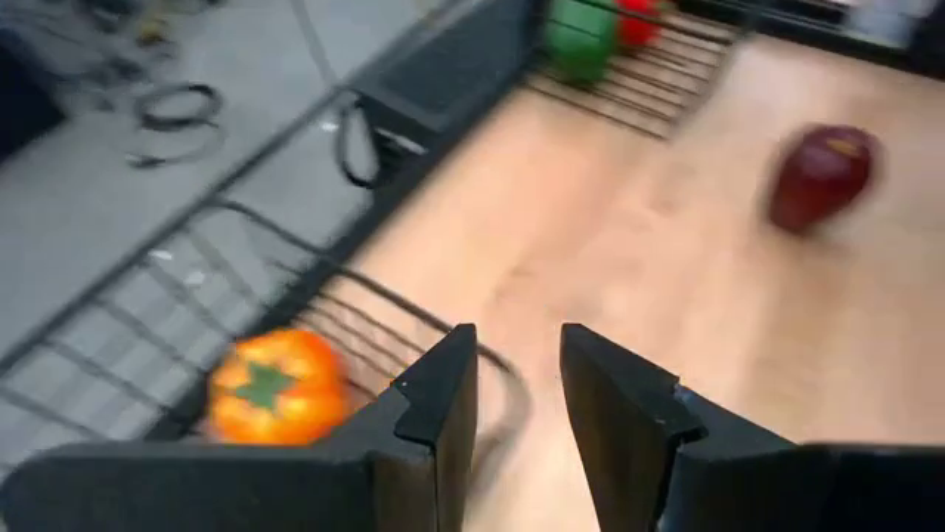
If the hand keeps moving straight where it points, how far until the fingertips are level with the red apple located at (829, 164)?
25.7 cm from the fingertips.

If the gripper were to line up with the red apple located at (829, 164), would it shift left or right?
Looks like right.

